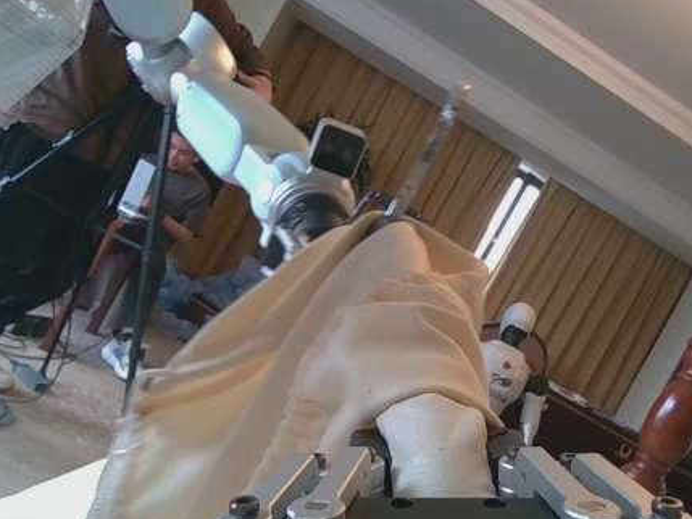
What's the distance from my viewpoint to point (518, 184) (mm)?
5314 mm from the camera.
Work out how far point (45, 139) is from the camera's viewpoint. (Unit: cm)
165.7 cm.
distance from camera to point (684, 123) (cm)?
I'd say 367.5 cm.
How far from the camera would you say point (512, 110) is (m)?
Estimated at 4.648 m.
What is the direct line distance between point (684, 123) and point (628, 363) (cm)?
The distance is about 243.9 cm.
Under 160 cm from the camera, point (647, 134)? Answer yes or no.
No
